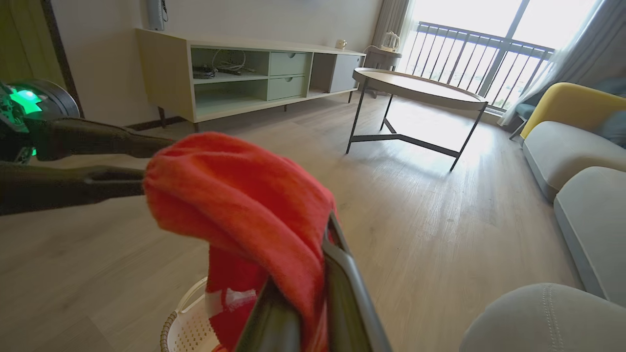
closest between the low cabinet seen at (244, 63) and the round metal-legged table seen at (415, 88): The round metal-legged table.
